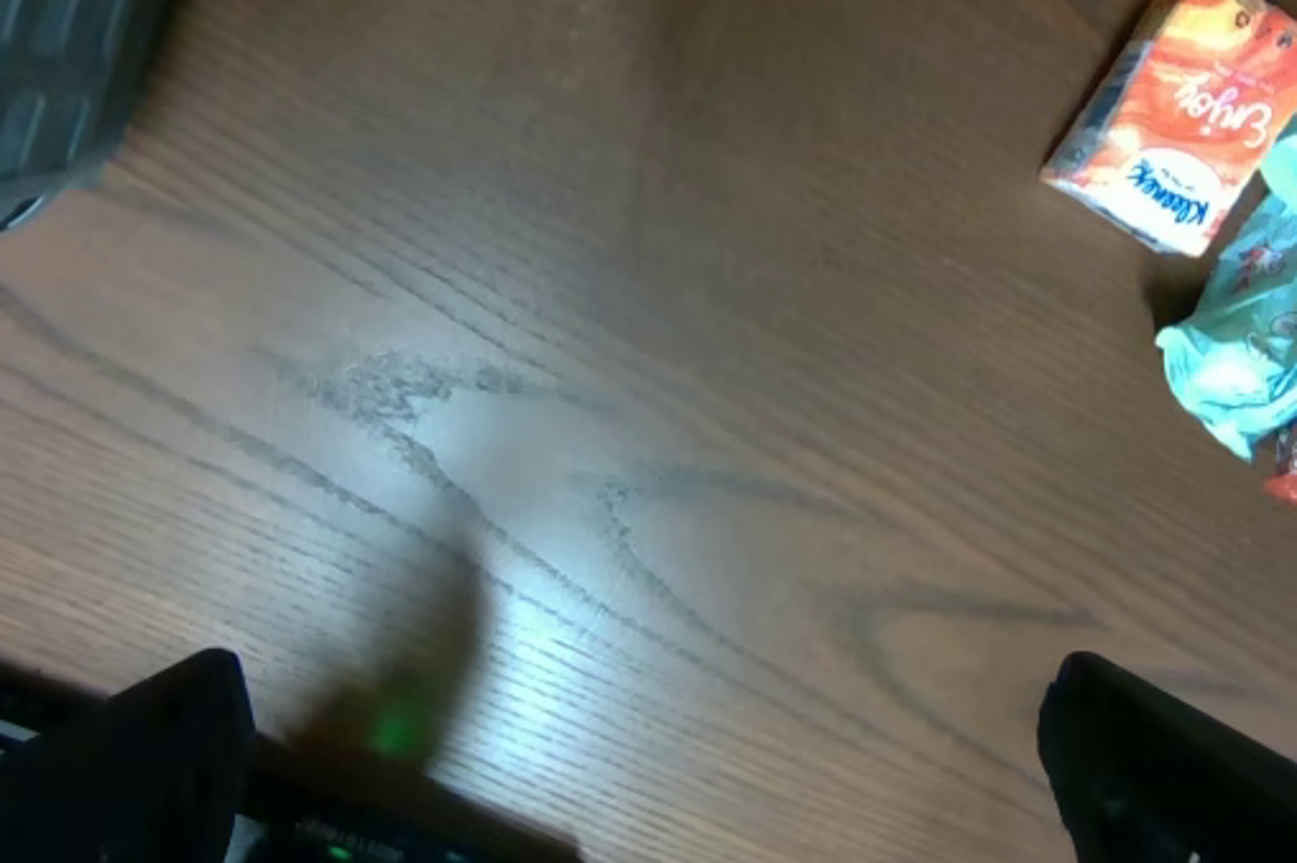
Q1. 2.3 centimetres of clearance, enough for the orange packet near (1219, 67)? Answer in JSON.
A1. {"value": false}

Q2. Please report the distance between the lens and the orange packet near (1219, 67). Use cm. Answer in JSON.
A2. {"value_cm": 25.2}

